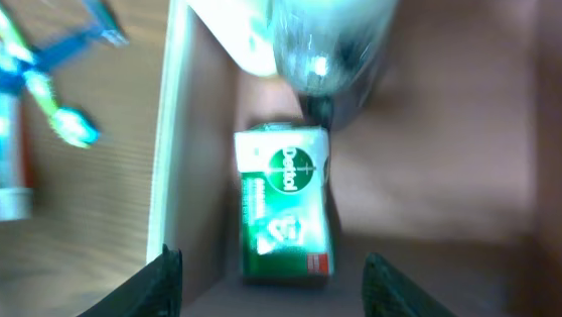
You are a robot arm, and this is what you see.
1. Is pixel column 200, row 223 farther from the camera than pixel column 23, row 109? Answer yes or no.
No.
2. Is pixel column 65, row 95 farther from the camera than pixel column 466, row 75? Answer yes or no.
Yes.
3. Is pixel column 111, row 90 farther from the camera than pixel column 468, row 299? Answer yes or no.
Yes.
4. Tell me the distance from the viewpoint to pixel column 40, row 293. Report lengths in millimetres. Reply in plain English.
Depth: 251 mm.
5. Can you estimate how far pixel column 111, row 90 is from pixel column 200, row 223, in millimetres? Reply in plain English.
Somewhere around 149 mm.
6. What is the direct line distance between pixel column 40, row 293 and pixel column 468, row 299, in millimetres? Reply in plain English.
Straight line: 308 mm.
